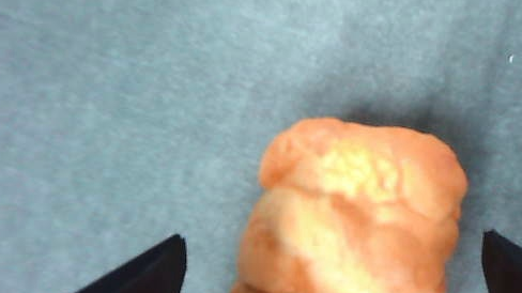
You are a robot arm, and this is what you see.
Q1. Euclidean distance, fingertips → the lumpy golden-orange bread loaf? Tell me briefly.
A1. approx 1.1 cm

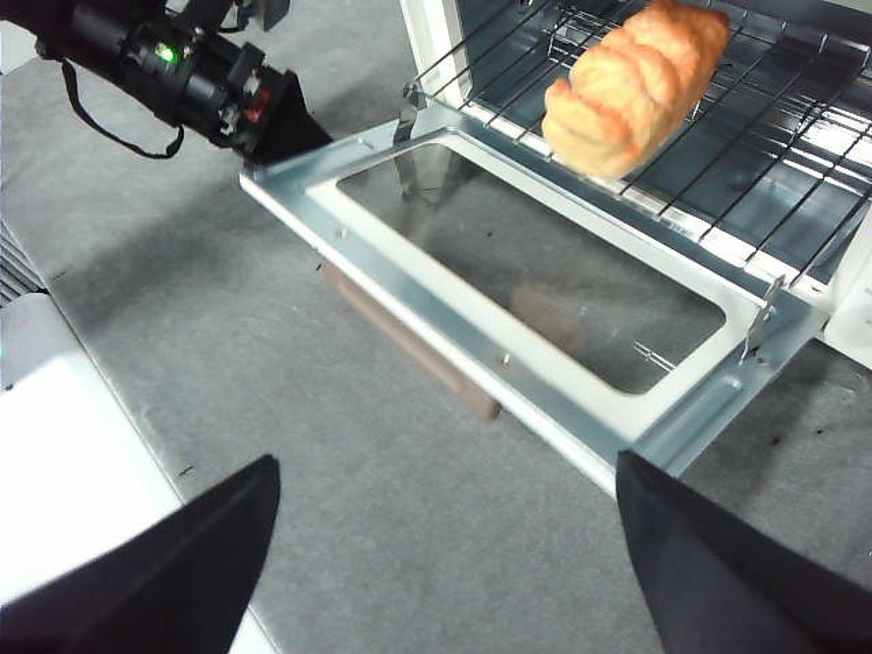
Q2. Euclidean distance, fingertips → the white slab at pixel (83, 477)? Tell me briefly.
A2. approx 35.8 cm

